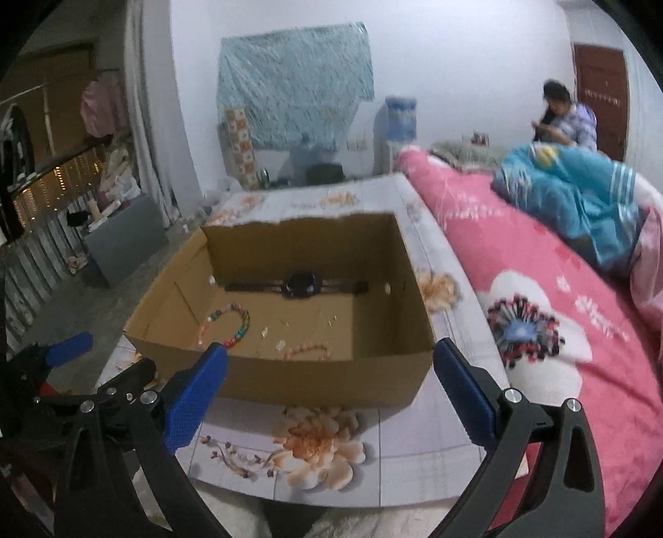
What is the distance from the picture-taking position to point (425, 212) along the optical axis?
52.6cm

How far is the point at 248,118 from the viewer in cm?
181.9

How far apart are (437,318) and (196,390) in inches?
11.74

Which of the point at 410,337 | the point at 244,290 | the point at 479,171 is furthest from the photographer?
the point at 479,171

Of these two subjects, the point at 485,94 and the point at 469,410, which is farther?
the point at 485,94

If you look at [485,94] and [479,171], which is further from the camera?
[485,94]

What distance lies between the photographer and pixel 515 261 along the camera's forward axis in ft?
1.11

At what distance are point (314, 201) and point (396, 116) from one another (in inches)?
58.99

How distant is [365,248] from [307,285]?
0.335ft

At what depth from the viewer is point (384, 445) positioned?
0.20m

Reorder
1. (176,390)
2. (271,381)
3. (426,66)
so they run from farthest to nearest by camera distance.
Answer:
(426,66), (271,381), (176,390)

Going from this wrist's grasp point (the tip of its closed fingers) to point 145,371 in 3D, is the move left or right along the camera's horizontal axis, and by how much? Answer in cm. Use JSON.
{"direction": "left", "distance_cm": 13.6}

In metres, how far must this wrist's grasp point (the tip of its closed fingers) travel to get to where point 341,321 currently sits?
0.21

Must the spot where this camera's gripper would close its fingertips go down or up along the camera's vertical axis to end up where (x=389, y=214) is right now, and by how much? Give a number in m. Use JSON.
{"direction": "up", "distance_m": 0.117}

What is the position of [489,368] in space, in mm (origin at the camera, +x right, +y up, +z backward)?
(183, -108, -233)

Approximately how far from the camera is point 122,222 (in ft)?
3.81

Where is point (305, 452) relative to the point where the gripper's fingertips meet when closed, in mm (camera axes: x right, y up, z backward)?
(-24, -140, -76)

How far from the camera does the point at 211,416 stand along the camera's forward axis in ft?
0.77

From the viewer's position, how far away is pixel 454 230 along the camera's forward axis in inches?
17.84

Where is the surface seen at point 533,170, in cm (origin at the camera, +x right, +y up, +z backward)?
(58.6, 29.5, -50.4)

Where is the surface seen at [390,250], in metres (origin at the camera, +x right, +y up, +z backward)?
(0.086, 0.032, -0.348)

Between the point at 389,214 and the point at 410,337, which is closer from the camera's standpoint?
the point at 410,337

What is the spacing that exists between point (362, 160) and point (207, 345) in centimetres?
210.4

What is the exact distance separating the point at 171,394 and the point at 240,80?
2357 mm

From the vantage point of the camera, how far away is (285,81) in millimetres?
1624

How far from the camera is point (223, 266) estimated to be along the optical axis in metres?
0.41

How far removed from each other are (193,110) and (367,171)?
1559 mm
